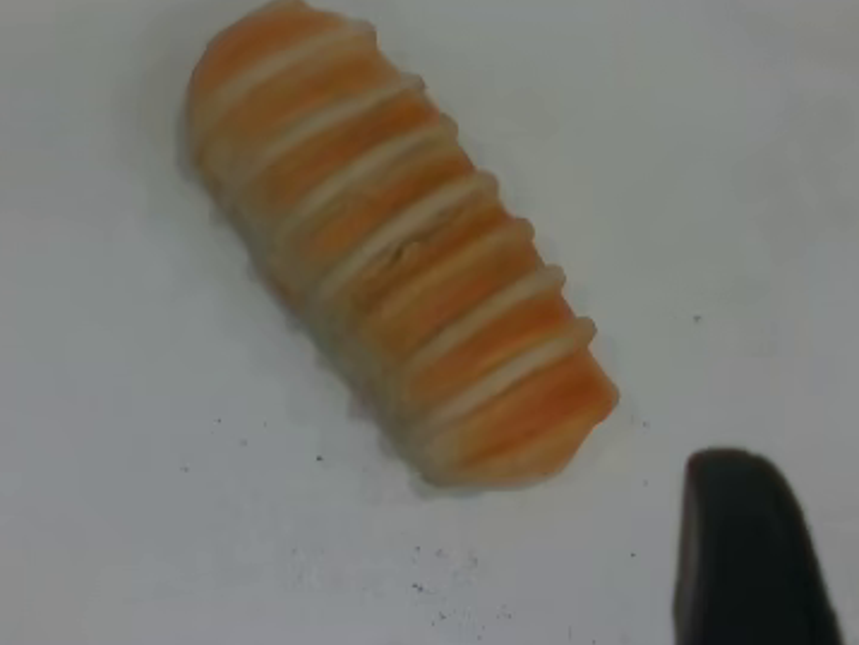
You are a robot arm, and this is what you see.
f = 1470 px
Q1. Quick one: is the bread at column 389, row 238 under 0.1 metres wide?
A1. yep

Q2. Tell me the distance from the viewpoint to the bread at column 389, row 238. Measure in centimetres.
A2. 30.6 centimetres

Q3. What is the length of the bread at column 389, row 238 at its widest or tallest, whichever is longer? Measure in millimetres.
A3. 118 millimetres

